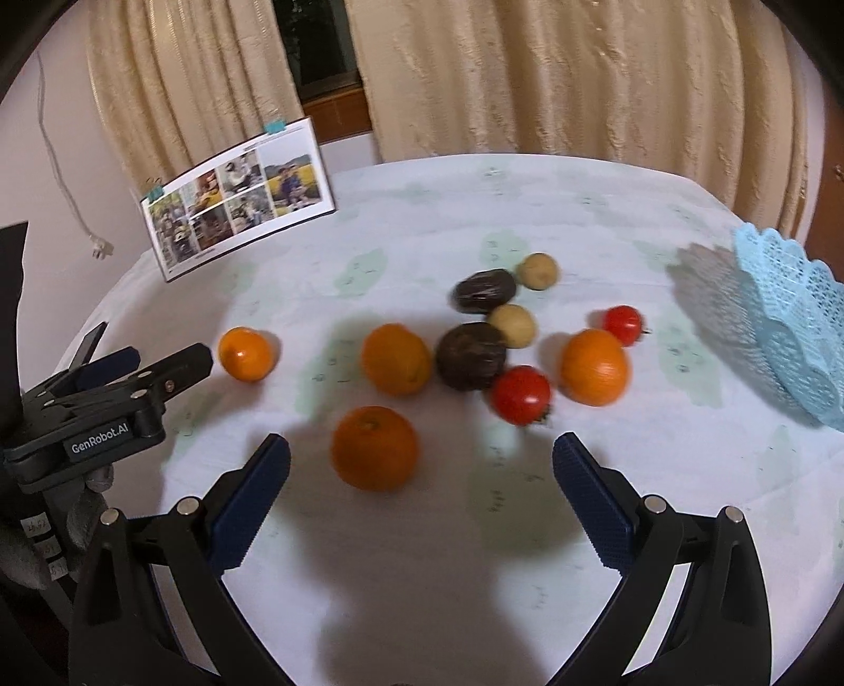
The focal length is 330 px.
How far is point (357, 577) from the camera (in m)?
0.11
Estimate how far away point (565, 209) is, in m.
0.30
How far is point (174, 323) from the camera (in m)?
0.29
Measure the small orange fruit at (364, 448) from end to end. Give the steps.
True span ≈ 3.7 cm
Edges: (331, 448), (418, 448)
Apparent span = 418 - 331 = 87 px
